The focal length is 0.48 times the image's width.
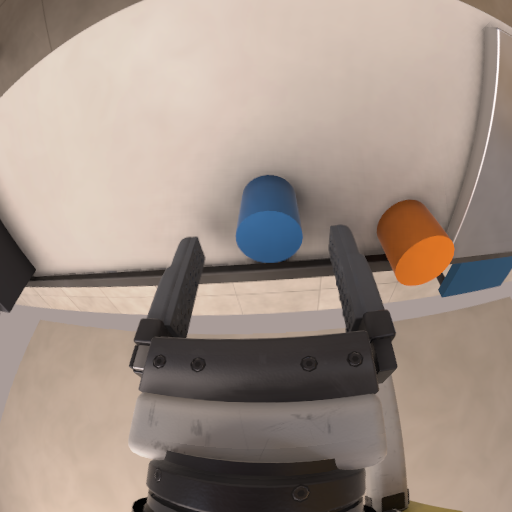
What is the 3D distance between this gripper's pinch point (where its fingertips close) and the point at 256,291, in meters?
1.173

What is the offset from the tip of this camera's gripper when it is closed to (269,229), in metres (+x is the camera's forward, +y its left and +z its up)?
(-0.025, -0.002, 0.004)

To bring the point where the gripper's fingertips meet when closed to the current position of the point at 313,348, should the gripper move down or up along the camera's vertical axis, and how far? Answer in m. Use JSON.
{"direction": "down", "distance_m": 0.033}

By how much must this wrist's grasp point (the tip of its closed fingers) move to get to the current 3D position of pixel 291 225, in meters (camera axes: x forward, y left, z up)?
(-0.027, -0.011, 0.006)

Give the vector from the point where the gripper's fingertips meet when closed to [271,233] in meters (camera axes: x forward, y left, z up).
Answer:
(-0.023, -0.002, 0.003)

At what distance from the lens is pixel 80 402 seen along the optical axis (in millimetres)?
1275

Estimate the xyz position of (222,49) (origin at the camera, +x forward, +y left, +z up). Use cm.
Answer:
(8.0, 1.5, 9.0)

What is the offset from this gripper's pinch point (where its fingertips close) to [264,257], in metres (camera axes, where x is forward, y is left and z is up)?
(-0.013, 0.000, -0.008)

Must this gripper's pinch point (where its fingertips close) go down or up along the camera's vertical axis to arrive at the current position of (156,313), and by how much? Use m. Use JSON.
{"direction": "down", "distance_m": 0.031}

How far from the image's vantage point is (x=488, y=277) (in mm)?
561

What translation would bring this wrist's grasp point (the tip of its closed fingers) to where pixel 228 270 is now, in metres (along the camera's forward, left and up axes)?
(0.036, 0.023, -0.017)

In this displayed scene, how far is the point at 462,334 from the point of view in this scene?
127.4 cm

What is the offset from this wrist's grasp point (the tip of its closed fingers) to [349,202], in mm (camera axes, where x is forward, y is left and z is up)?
(3, -50, 24)

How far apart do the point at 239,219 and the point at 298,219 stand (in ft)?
0.086

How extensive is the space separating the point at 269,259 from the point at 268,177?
0.138 ft

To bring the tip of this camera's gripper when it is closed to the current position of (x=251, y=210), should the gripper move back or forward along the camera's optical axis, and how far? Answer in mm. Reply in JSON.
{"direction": "back", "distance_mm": 27}

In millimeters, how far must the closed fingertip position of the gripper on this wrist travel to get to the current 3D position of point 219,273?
50

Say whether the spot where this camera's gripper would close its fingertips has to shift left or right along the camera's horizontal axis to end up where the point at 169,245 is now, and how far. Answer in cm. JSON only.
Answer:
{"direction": "left", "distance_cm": 6.4}

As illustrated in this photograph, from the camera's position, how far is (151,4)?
60mm

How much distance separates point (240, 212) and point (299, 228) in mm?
29
